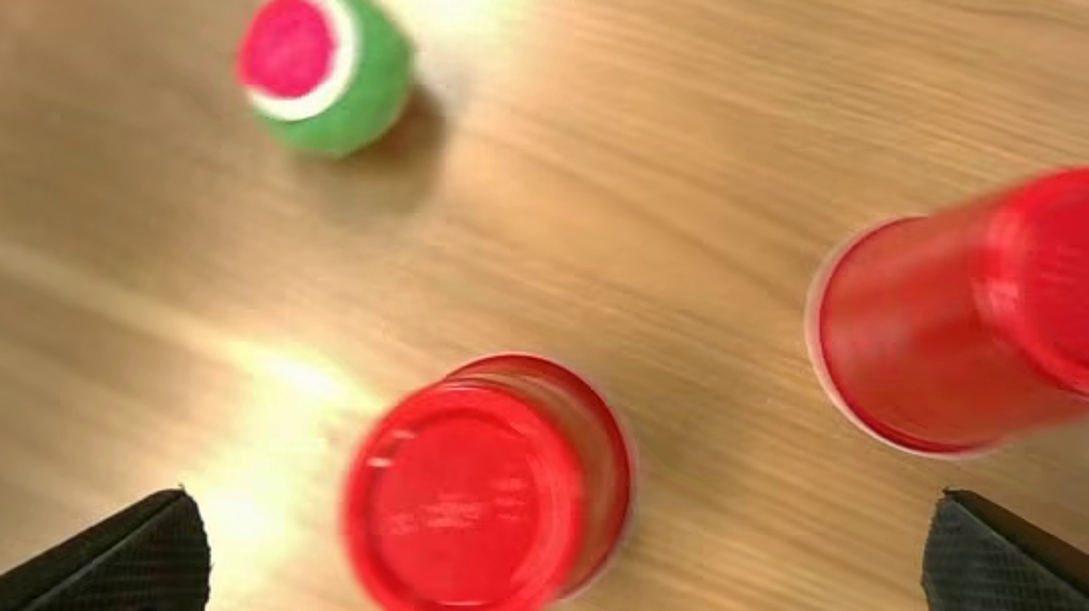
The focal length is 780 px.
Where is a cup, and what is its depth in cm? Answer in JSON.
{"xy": [1001, 316], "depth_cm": 19.9}
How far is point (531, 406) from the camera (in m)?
0.20
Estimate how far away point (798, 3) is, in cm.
34.2
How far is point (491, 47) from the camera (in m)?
0.34
